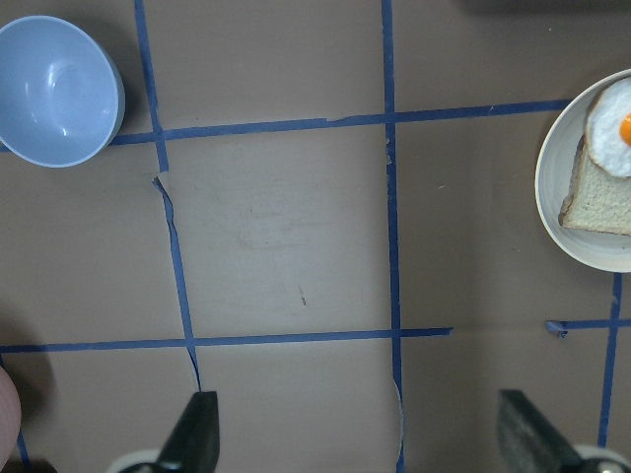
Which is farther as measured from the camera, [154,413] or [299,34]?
[154,413]

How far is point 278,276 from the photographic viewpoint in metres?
0.51

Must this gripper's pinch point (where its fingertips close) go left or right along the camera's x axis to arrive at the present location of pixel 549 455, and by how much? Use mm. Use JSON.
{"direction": "right", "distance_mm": 44}

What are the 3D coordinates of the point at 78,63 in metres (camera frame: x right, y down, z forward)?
(-0.236, -0.172, 0.449)

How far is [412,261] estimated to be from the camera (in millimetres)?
496

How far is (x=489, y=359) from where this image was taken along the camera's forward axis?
0.52 m

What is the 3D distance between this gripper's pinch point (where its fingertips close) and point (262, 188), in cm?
34.9

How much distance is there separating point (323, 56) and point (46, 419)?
545mm

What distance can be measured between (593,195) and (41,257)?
59.0cm

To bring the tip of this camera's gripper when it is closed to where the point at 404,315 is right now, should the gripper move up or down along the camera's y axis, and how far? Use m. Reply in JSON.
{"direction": "down", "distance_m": 0.029}

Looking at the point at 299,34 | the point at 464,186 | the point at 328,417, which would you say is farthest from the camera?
the point at 328,417

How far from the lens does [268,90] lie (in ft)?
1.50

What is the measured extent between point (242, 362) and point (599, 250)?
1.335ft

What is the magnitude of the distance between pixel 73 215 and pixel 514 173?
0.47 meters

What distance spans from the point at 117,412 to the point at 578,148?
597mm

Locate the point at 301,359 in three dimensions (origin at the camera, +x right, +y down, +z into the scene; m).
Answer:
(-0.020, 0.141, 0.532)

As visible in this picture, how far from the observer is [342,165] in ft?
1.55

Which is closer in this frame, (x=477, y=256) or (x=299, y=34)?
(x=299, y=34)

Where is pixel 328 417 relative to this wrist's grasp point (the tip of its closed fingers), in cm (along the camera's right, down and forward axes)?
(0.0, 15.8, 38.9)

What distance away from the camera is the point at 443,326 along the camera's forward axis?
0.51m

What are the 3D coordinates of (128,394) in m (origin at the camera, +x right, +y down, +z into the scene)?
(-0.230, 0.190, 0.555)

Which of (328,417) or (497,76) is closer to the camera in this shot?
(497,76)

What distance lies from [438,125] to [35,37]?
15.52 inches

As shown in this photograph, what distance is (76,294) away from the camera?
1.720 ft

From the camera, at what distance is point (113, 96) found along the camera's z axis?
42.1cm

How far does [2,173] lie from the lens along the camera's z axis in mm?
492

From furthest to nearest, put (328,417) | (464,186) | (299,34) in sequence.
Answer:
(328,417)
(464,186)
(299,34)
